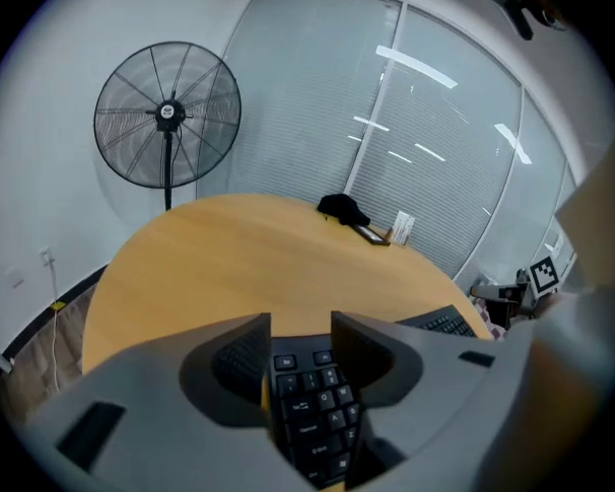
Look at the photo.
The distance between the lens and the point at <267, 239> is 33 centimetres.
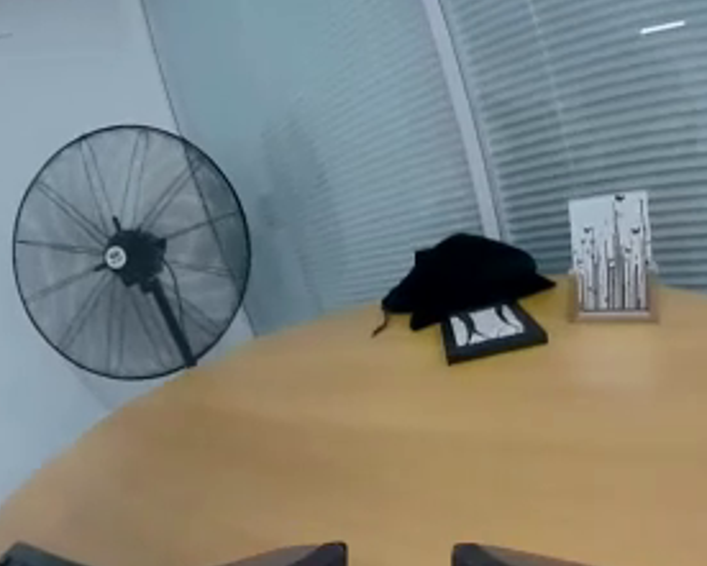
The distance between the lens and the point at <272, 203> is 120 centimetres.
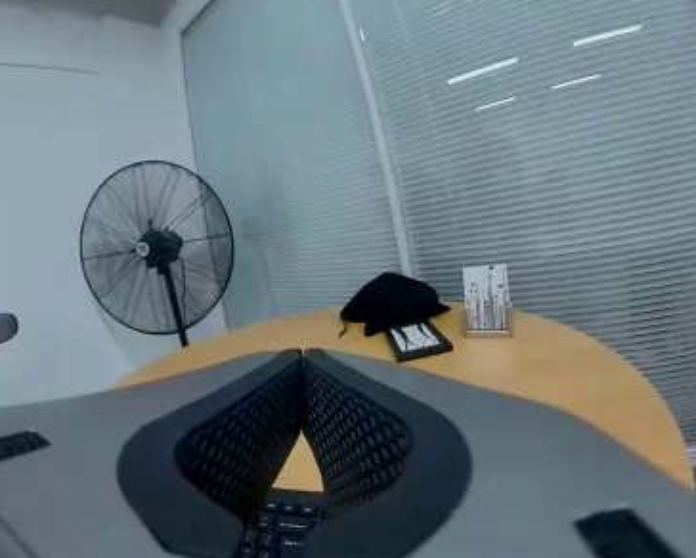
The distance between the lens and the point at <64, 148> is 91 centimetres.
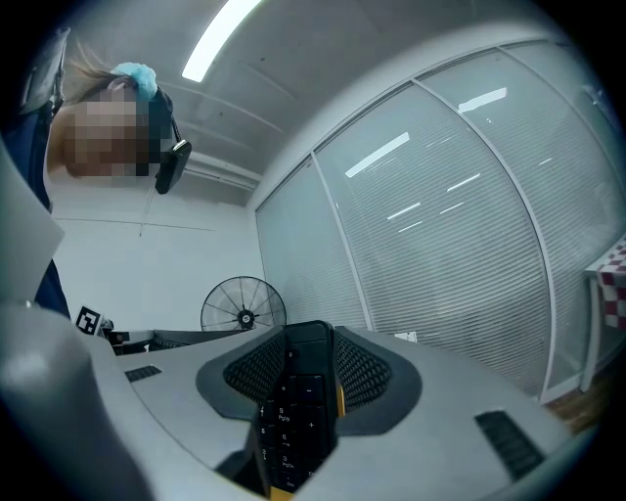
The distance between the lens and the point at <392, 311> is 75 centimetres.
